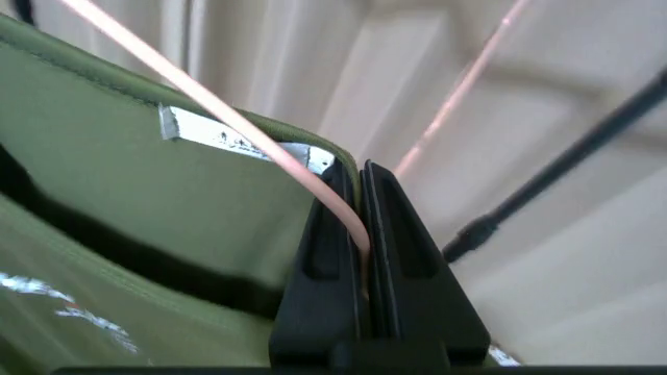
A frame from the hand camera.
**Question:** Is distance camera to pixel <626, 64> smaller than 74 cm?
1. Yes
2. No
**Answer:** 1. Yes

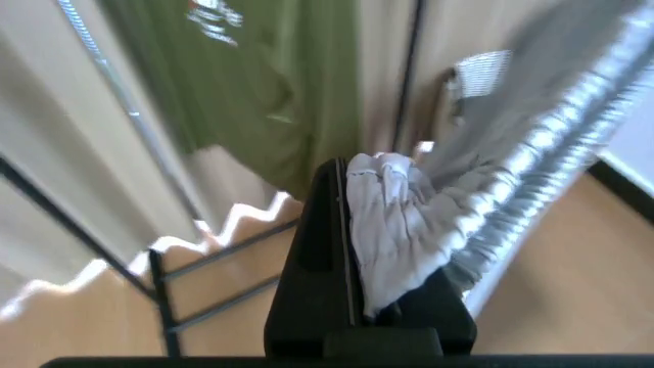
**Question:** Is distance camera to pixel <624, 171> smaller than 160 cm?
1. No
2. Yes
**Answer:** 2. Yes

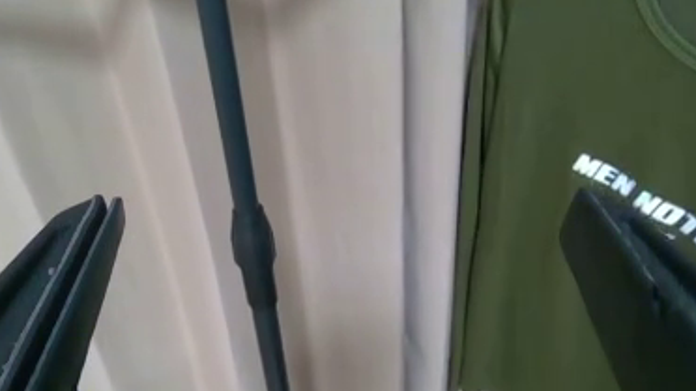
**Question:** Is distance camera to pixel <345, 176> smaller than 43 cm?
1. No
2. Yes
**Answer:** 1. No

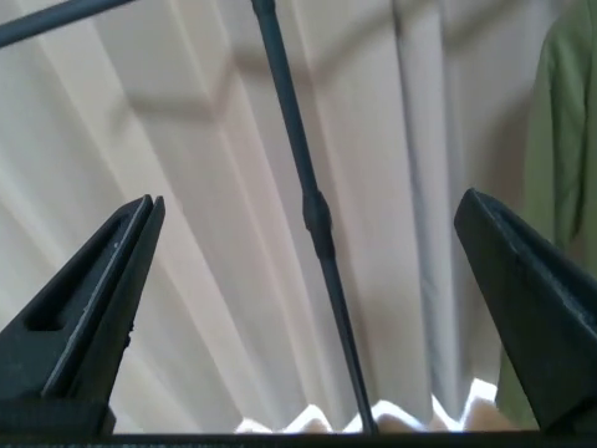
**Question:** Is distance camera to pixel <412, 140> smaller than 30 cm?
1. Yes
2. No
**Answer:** 2. No

